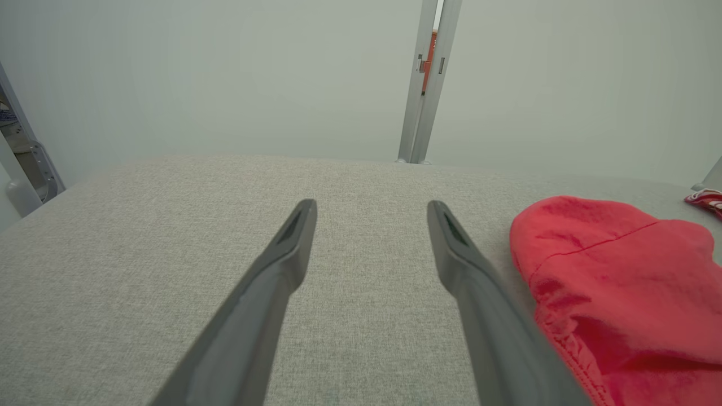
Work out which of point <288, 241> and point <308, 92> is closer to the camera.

Point <288, 241> is nearer.

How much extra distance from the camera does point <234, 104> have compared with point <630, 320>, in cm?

Looks like 49.3 cm.

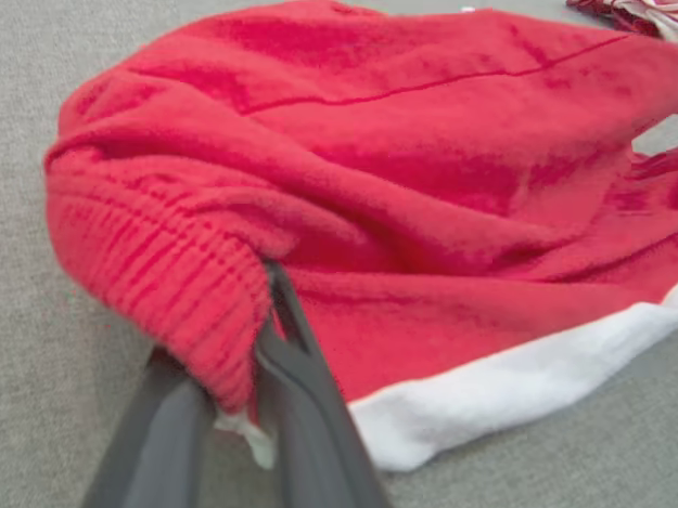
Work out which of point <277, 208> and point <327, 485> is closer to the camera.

Point <327, 485> is nearer.

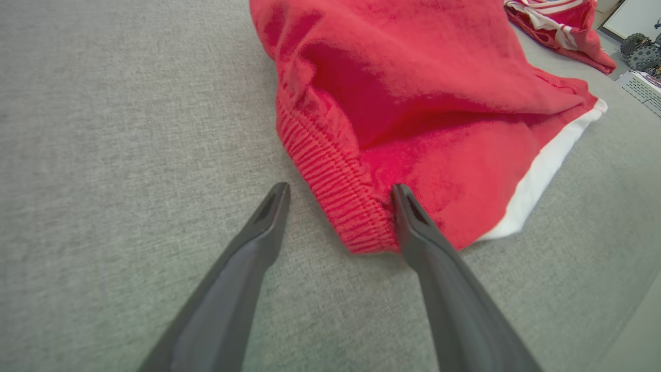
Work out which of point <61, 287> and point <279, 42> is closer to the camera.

Point <61, 287> is nearer.

